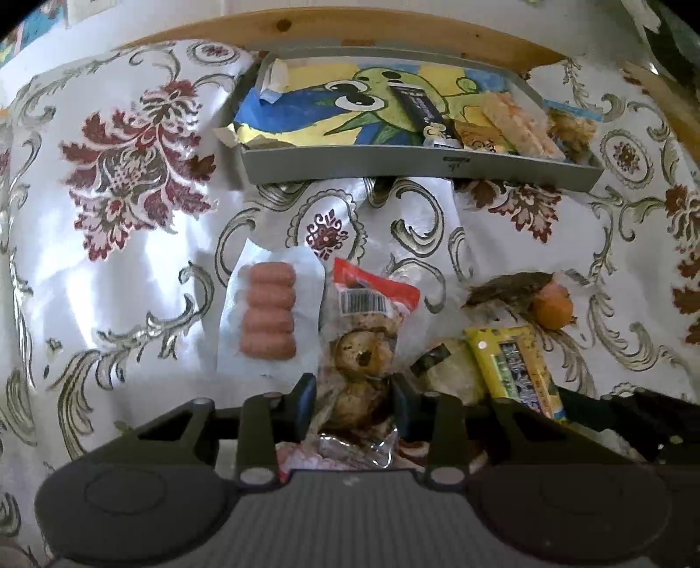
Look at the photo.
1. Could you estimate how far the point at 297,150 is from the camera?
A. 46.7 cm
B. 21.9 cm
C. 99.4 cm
B
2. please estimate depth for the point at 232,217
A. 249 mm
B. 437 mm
A
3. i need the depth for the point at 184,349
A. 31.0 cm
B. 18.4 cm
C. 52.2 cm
B
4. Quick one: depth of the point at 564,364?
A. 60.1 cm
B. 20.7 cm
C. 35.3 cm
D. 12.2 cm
B
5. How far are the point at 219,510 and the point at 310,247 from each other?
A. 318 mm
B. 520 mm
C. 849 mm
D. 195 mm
D
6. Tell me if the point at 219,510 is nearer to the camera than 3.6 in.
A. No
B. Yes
B
